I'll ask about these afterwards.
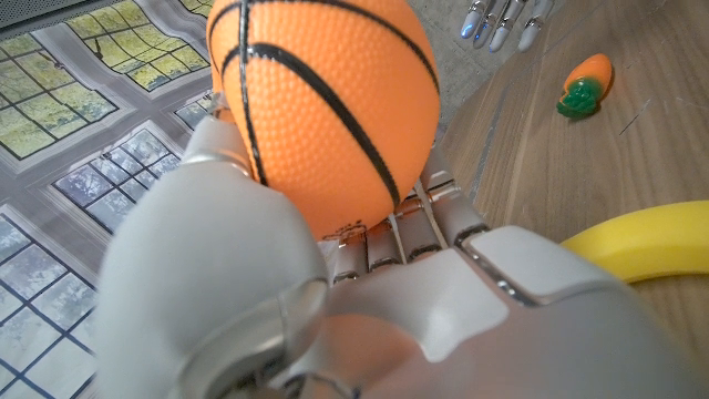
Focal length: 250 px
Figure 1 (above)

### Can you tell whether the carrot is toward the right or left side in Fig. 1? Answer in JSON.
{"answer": "right"}

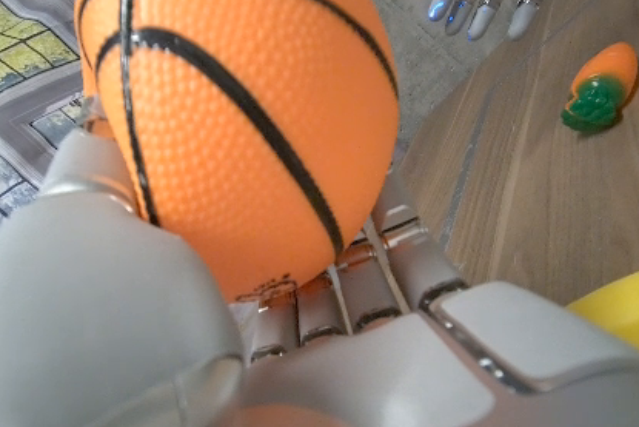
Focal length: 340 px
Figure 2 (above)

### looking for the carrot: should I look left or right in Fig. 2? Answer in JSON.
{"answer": "right"}

